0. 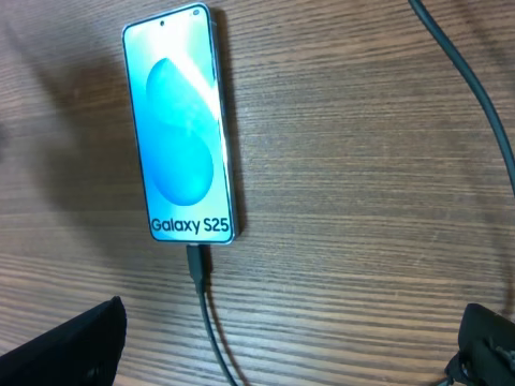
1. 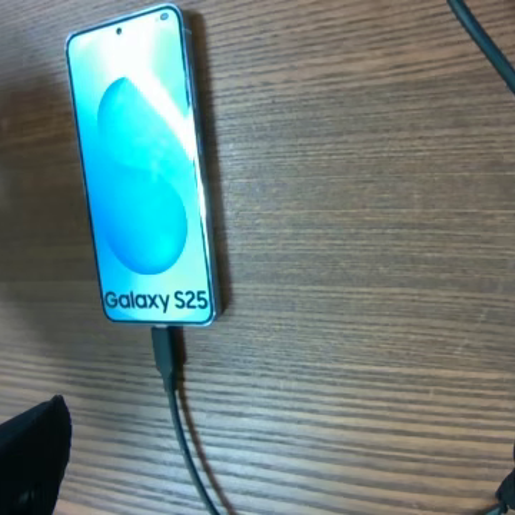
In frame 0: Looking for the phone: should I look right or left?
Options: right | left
left
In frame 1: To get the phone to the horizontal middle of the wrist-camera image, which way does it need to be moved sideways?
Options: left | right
right
